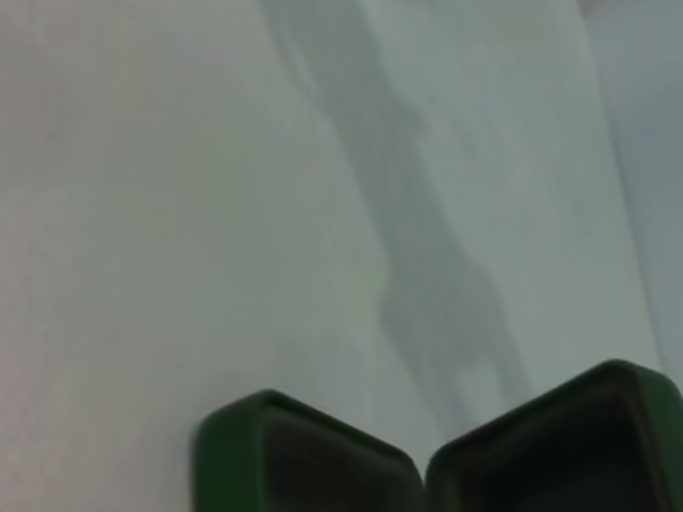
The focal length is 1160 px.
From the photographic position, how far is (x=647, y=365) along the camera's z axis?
0.482 meters

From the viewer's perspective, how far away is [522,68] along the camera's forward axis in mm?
479

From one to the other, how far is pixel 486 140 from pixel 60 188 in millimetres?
231

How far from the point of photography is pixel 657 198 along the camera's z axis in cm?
54.6

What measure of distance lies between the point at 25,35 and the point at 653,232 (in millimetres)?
397

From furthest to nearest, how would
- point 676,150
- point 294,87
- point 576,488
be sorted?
1. point 676,150
2. point 294,87
3. point 576,488

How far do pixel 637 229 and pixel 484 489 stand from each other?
330mm

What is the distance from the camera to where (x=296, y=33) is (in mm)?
291

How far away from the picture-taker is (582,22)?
621 mm

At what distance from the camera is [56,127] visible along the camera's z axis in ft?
0.636

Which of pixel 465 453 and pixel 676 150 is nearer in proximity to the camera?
pixel 465 453

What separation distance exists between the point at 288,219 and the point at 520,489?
0.245ft

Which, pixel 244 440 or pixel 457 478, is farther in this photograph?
pixel 457 478

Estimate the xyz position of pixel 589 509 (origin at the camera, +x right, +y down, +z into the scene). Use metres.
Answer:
(0.048, 0.049, 0.224)

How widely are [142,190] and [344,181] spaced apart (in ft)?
0.271

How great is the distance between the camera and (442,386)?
0.290m

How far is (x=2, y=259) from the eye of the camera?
0.565ft

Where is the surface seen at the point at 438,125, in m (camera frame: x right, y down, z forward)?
(0.030, -0.041, 0.359)

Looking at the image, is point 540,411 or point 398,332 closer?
point 540,411

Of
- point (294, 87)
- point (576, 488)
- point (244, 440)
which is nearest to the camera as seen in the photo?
point (244, 440)

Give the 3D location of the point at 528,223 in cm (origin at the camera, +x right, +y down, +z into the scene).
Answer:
(6.6, -1.2, 40.7)

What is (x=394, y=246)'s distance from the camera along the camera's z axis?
29.5 cm

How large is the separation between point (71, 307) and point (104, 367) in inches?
0.41
